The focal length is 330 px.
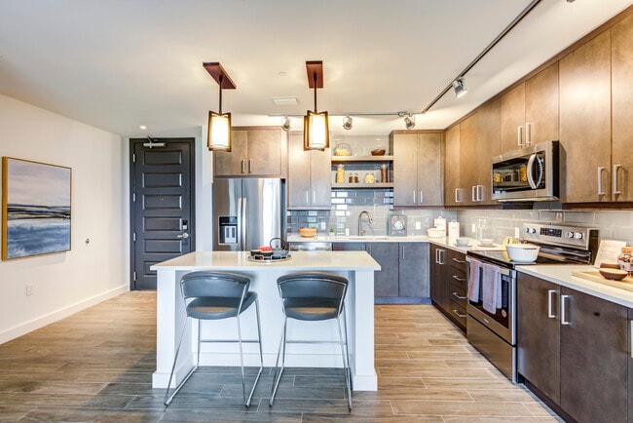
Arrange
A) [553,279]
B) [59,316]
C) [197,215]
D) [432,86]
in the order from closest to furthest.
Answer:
[553,279], [432,86], [59,316], [197,215]

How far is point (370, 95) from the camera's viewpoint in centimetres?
328

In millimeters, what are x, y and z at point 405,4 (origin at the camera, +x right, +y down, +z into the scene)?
(513, -1190, 1871)

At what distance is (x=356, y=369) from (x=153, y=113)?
3.57m

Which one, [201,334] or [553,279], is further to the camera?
[201,334]

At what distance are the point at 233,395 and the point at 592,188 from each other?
9.20ft

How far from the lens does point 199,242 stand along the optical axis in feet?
16.4

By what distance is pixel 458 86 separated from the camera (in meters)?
2.88

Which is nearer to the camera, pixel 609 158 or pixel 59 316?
pixel 609 158

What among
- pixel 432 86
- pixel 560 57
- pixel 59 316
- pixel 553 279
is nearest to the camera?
pixel 553 279

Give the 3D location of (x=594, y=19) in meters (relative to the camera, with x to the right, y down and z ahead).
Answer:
(1.70, -1.18, 1.99)

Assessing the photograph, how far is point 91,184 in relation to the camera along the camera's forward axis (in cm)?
448

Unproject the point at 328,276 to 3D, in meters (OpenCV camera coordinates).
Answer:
(0.08, 0.43, 2.14)

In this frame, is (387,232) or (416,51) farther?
(387,232)

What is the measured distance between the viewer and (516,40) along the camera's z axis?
2.24 m

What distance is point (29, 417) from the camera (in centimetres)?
206

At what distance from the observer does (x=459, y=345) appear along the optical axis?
3.11 m

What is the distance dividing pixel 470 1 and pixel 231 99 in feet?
7.83

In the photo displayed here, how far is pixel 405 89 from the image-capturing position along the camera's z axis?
3.15 metres

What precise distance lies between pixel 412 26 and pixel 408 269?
3.11m

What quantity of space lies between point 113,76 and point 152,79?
0.31 meters

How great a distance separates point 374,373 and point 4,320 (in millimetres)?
3672

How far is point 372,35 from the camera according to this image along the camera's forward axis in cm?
220
